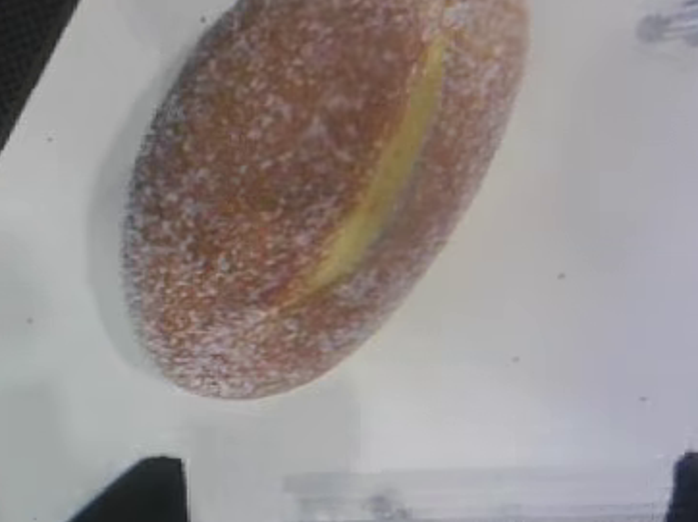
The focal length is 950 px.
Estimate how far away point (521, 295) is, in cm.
22.7
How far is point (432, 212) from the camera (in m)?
0.173
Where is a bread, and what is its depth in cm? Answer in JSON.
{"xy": [326, 130], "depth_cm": 16.8}
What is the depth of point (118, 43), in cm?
23.5
